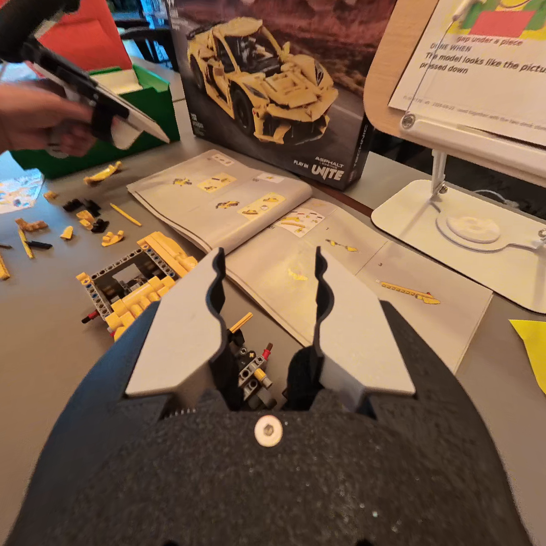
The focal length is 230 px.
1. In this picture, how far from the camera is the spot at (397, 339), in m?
0.075 m
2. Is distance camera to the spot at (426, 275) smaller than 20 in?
yes
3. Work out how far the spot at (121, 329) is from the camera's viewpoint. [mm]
170 mm
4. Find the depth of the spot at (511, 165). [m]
0.179 m
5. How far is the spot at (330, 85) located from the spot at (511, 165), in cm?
22.9 cm
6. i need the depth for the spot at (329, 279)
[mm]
104 mm
